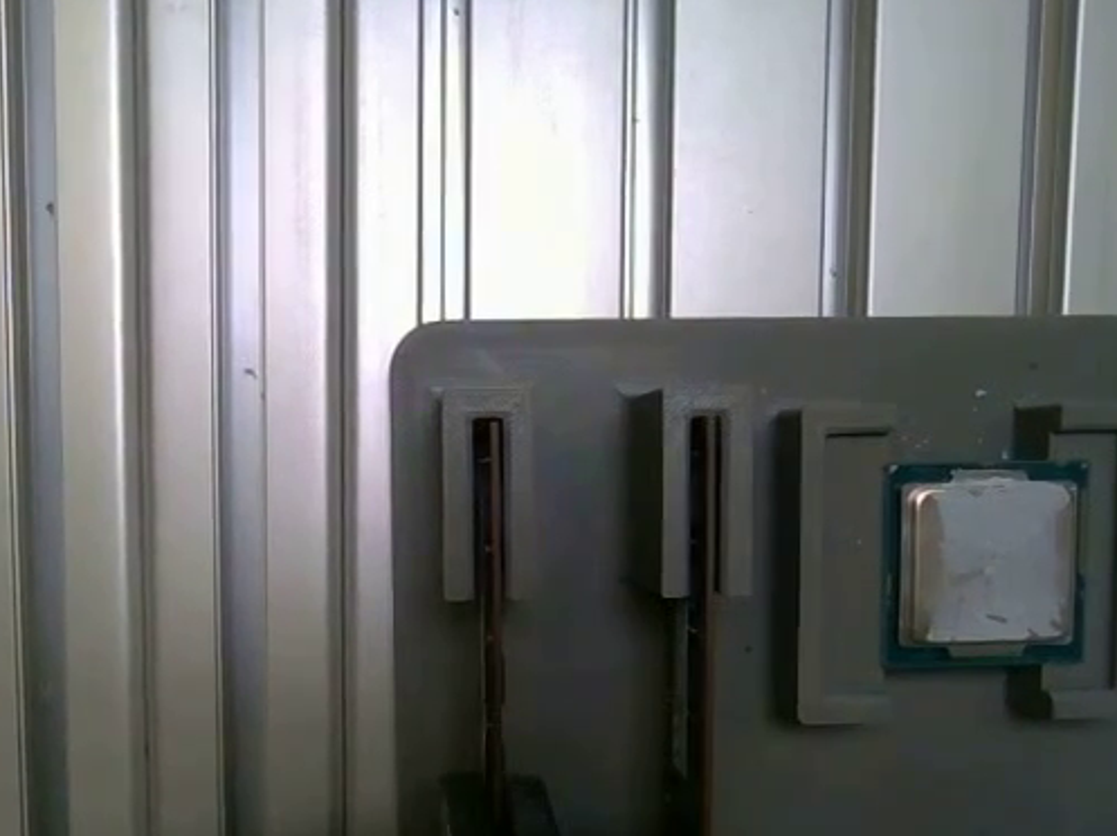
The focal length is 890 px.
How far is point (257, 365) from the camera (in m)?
0.171
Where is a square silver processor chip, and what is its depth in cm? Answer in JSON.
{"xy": [992, 535], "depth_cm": 15.6}
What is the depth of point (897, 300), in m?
0.171
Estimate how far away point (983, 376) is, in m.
0.164
